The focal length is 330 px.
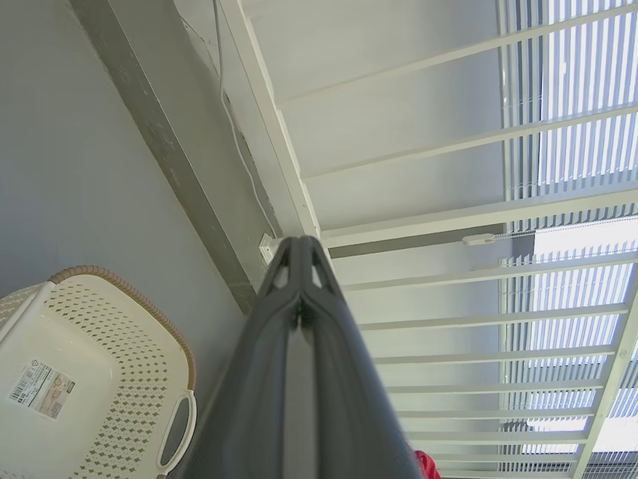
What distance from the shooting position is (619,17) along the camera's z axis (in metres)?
0.67

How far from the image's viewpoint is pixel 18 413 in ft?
1.20

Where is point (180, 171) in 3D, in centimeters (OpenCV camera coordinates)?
(-30.9, -15.3, 69.2)

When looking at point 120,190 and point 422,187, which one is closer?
point 120,190

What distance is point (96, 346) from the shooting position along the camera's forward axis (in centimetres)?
47.5

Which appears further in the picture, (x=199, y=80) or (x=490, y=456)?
(x=490, y=456)

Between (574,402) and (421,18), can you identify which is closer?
(421,18)

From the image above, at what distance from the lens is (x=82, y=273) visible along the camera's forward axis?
13.31 inches

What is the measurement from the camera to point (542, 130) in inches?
30.37

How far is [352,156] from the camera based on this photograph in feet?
3.42

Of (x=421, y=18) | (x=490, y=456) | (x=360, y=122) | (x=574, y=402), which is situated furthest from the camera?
(x=490, y=456)

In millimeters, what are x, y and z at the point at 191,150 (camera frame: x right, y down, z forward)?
(-286, -202, 696)

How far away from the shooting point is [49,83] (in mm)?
463

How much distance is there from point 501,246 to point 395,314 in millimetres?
410

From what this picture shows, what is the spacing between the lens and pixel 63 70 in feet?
1.60

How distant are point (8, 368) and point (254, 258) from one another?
24.03 inches

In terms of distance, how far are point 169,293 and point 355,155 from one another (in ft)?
2.26

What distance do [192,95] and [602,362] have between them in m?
1.54

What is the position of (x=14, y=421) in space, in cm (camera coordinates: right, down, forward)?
(-37.9, 23.0, 35.9)

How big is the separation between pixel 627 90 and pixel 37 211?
1.18 metres

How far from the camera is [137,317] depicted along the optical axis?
1.468ft

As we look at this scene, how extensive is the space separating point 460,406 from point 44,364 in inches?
60.24

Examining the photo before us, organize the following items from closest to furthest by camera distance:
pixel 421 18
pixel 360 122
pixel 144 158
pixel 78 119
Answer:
pixel 78 119, pixel 144 158, pixel 421 18, pixel 360 122
